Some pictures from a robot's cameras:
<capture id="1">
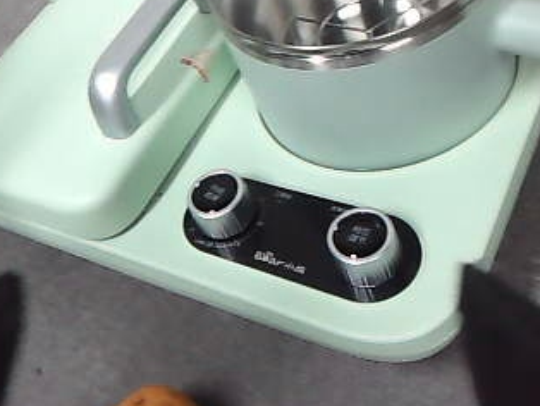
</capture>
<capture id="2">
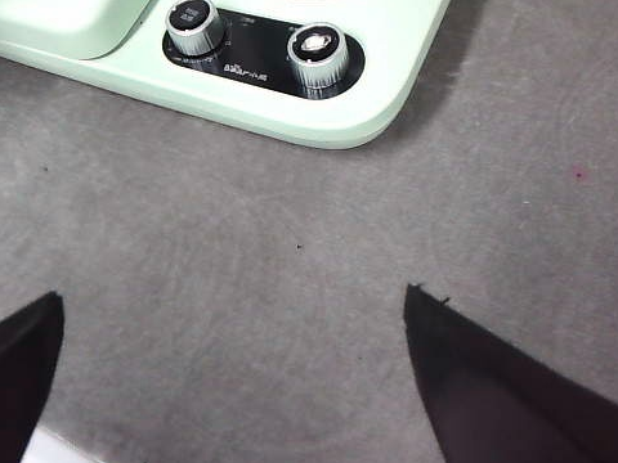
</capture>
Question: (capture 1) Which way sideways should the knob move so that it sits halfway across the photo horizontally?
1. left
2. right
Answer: 1

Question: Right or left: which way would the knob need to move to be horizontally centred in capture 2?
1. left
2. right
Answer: 2

